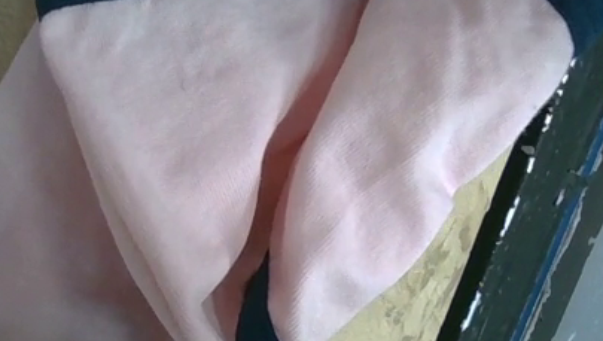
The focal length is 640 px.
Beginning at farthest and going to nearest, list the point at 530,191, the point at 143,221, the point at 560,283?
1. the point at 560,283
2. the point at 530,191
3. the point at 143,221

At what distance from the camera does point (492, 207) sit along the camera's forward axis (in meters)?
0.277

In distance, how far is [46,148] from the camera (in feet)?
0.387

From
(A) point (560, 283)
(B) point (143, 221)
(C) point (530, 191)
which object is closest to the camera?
(B) point (143, 221)

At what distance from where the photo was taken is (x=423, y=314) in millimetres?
261

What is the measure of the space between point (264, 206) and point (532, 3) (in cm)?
5.3

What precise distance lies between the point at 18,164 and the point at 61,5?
0.035 m

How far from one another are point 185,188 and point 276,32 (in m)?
0.030

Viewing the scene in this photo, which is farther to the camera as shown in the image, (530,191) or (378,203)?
(530,191)

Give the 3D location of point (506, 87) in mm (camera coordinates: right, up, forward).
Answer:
(32, 13, 103)

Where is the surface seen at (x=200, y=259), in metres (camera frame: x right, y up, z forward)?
(-0.016, -0.014, 0.101)

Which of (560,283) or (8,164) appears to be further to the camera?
(560,283)

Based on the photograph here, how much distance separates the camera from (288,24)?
10.9 centimetres

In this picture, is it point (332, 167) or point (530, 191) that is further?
point (530, 191)

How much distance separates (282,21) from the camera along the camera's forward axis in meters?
0.109

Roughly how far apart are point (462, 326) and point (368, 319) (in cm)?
7.6

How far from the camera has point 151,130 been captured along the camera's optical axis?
100 mm

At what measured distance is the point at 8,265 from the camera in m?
0.119

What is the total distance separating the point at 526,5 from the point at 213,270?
0.210 ft

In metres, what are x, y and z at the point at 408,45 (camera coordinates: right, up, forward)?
(0.017, 0.020, 0.105)

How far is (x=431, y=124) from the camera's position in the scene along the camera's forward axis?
0.336ft

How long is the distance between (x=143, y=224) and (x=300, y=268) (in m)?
0.026

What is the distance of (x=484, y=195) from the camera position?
0.267 meters
